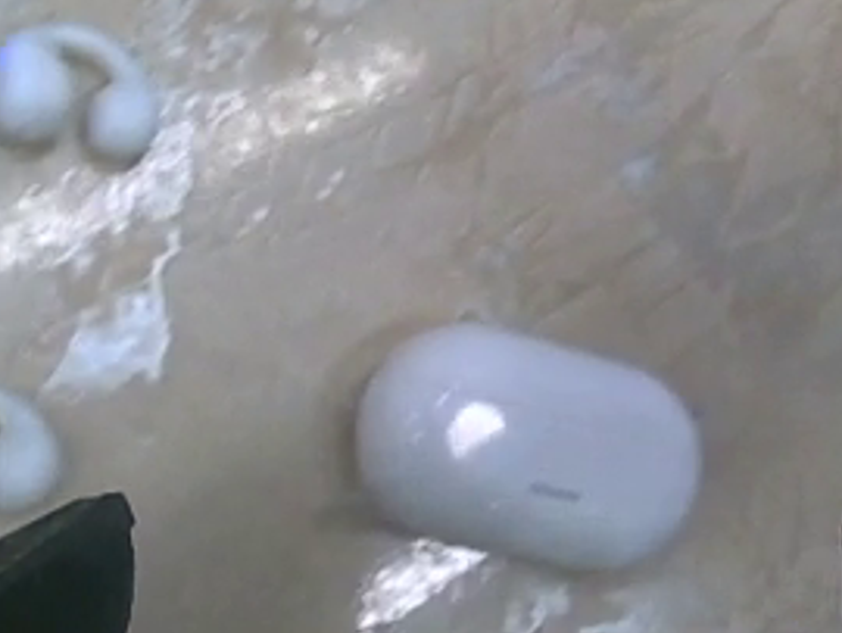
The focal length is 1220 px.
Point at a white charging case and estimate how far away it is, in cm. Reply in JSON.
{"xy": [506, 444], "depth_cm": 21.3}
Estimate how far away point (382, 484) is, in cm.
21.1
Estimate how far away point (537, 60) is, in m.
0.251
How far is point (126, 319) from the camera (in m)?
0.211
